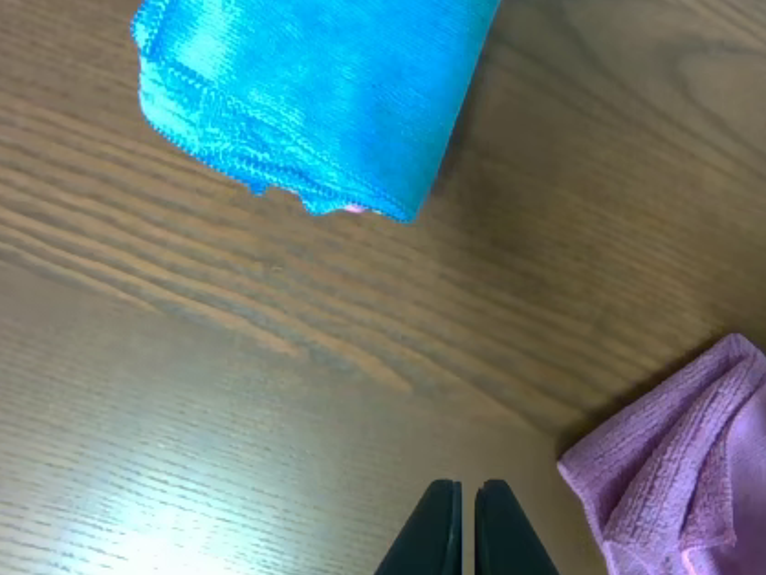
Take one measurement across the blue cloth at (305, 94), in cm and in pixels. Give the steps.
Actual size ≈ 13.8 cm
Opposite edges: (140, 94), (464, 94)
Size in pixels = 464 − 140 = 324 px
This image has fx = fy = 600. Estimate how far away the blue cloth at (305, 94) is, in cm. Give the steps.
Depth = focal length × actual size / size in pixels = 600 × 13.8 / 324 = 25.6 cm
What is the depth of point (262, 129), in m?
0.237
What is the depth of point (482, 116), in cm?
35.3
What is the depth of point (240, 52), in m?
0.231
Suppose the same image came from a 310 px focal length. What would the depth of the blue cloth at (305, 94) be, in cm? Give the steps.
Depth = focal length × actual size / size in pixels = 310 × 13.8 / 324 = 13.2 cm
